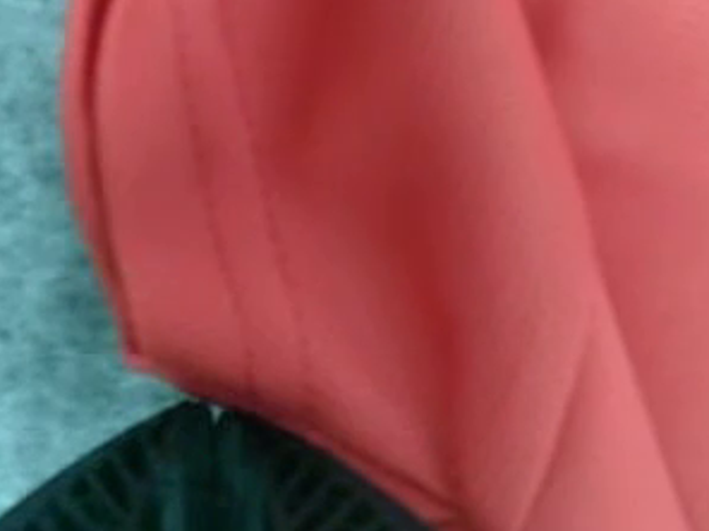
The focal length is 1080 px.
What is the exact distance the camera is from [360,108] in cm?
12.4

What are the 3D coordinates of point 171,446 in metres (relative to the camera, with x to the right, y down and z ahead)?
(-0.019, 0.019, 0.114)

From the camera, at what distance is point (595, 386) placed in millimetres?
123

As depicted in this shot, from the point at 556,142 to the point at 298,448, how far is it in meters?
0.045

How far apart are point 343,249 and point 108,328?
2.9 centimetres

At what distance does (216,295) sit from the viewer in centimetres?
12.5

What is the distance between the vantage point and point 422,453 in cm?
12.5

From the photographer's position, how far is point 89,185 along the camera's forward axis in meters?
0.124

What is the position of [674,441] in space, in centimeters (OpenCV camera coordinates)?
(3.7, 2.0, 12.5)

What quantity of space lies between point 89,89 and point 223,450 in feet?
0.144

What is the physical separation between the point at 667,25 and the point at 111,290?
7.0 centimetres

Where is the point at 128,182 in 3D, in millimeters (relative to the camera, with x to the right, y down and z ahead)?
(-26, -9, 123)

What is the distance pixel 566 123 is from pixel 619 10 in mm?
14

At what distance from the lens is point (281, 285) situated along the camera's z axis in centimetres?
12.6

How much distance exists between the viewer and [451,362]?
0.406 ft

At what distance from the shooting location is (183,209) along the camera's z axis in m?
0.125

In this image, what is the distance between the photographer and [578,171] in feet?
0.408
